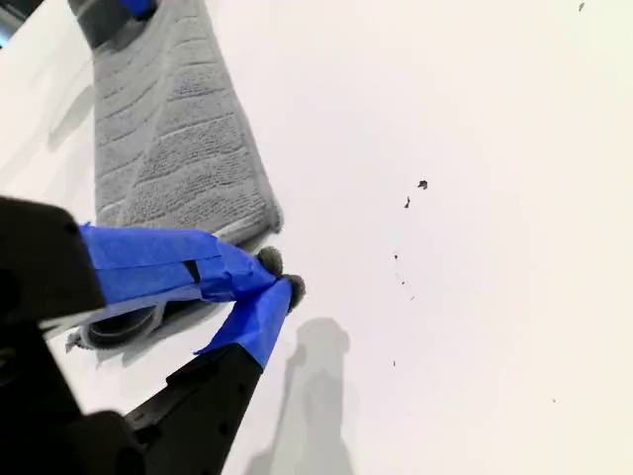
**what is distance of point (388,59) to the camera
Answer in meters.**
0.204 m.

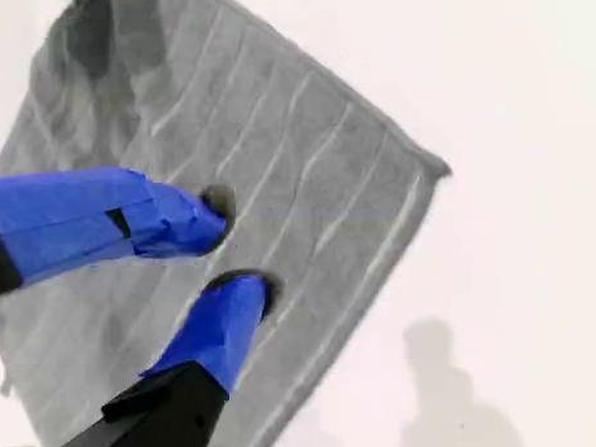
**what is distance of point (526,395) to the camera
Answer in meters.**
0.202 m.

